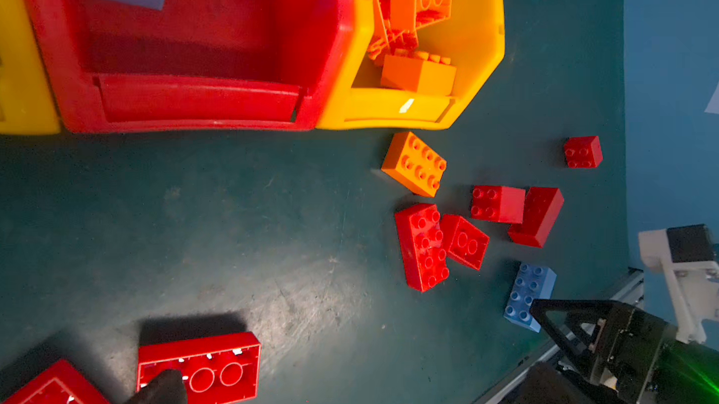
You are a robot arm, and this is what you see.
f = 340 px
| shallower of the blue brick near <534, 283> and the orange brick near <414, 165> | The orange brick |
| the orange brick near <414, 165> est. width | 1.4 in |
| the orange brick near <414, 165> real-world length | 2.0 in |
